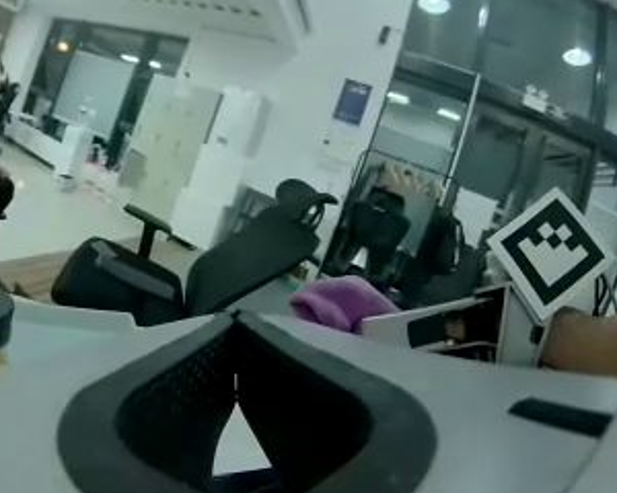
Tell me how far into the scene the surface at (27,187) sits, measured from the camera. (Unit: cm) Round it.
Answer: 257 cm.
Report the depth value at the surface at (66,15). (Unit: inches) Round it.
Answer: 123 in.
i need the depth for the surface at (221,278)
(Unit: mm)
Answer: 1144 mm.
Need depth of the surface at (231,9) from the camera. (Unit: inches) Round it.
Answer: 111 in.
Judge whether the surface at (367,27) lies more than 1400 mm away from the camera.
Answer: Yes.
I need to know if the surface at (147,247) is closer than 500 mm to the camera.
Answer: No.
